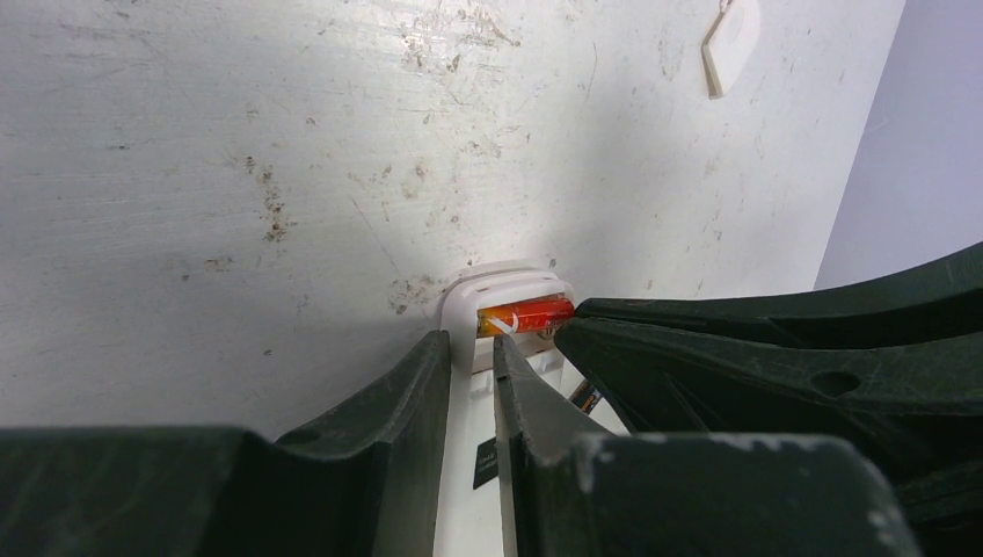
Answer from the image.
- The reddish battery at (530, 316): left or right of the hand?
- right
